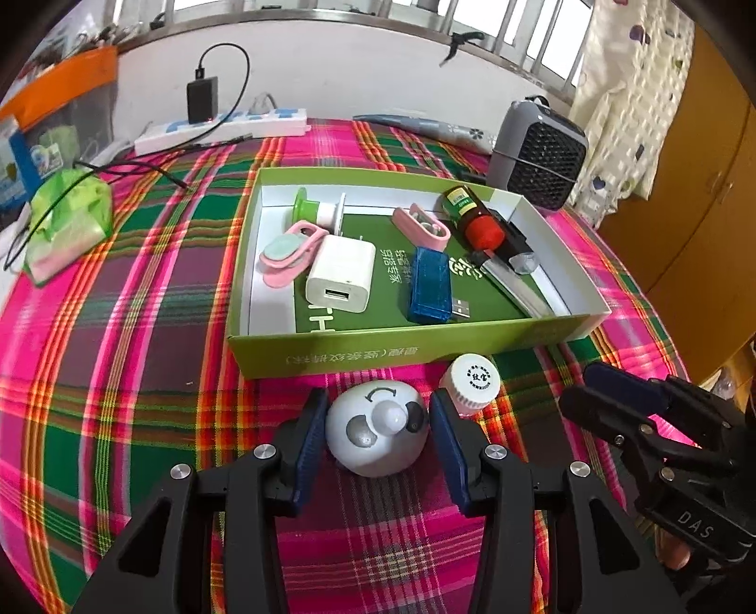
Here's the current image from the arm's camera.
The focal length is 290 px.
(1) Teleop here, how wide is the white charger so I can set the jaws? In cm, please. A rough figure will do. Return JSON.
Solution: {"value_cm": 3}
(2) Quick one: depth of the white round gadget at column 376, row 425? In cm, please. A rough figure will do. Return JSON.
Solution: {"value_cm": 10}
